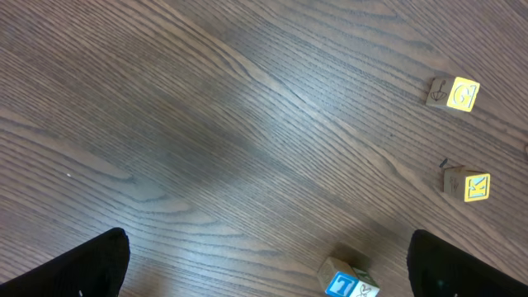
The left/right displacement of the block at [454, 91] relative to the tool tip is 19.0 cm right.
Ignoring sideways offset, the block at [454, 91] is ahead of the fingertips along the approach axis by 19.5 cm.
